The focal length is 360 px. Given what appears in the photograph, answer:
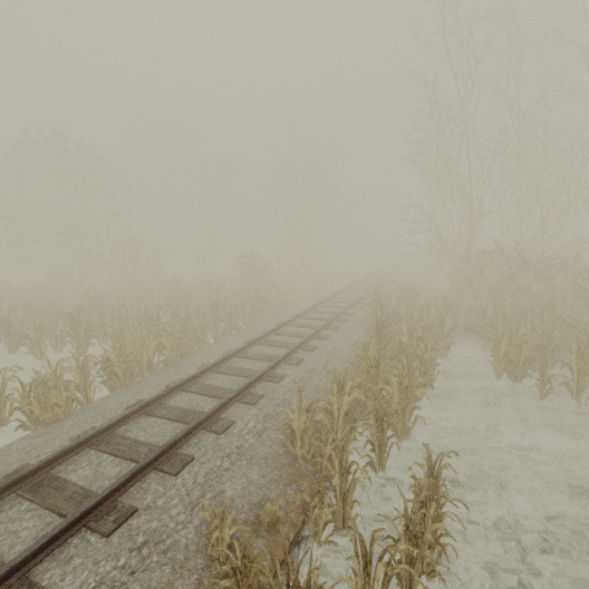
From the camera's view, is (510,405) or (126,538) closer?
(126,538)

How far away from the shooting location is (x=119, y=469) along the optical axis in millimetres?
5757

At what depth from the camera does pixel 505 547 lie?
5432mm

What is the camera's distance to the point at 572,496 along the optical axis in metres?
6.33

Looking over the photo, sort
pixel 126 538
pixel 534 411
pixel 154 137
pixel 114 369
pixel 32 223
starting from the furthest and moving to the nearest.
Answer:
pixel 154 137, pixel 32 223, pixel 114 369, pixel 534 411, pixel 126 538

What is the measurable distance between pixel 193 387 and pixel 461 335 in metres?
11.1

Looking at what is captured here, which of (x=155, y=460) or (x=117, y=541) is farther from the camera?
(x=155, y=460)

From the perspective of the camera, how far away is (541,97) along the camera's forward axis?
20720 millimetres

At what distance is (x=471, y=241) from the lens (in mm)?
21590

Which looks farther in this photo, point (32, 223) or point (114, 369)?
point (32, 223)

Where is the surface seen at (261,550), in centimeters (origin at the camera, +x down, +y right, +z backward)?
(336, -44, -475)

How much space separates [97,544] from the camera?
4.37m

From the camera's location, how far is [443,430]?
329 inches

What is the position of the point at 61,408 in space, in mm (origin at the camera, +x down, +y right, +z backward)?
(2549, -5214, -7863)

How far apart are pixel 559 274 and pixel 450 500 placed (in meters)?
16.7

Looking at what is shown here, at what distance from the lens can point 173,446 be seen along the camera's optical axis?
6159 mm

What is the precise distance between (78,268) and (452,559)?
2728 cm

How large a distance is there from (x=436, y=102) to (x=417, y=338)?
13518 millimetres

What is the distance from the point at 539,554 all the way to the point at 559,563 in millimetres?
226

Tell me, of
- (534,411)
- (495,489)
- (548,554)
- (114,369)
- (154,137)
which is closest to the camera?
(548,554)

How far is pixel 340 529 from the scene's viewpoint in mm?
5510
